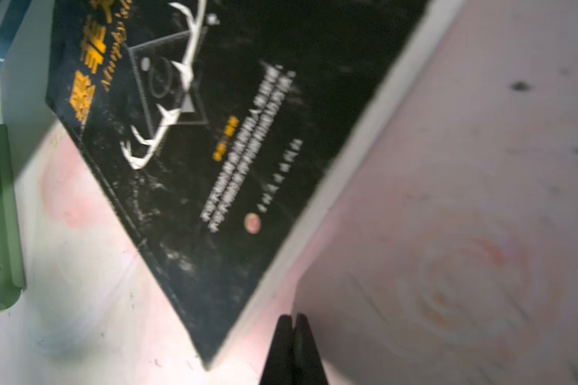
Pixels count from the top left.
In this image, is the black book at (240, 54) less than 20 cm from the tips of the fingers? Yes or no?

Yes.

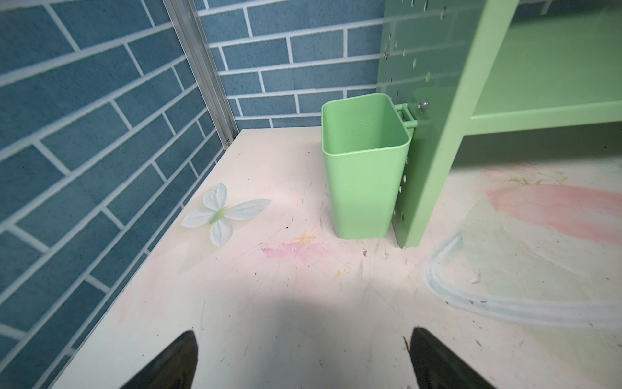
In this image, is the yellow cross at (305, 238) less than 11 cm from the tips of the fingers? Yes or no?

No.

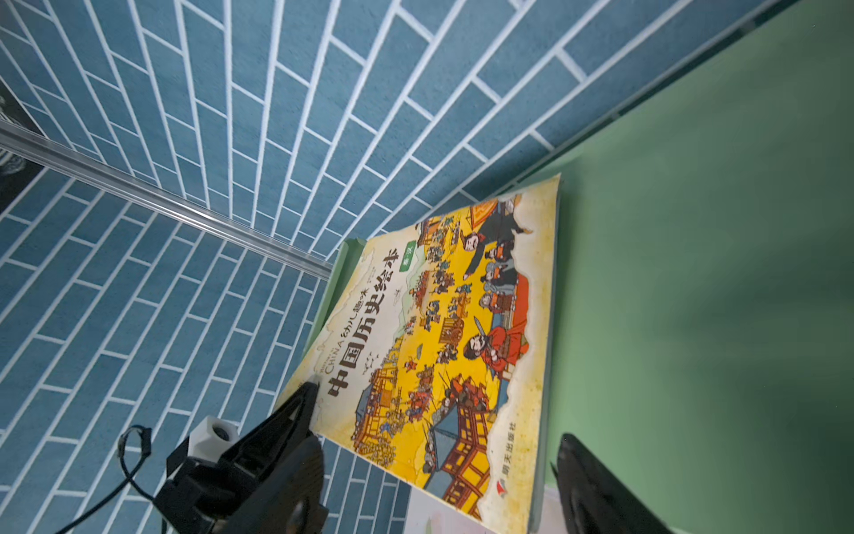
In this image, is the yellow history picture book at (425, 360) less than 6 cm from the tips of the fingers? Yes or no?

No.

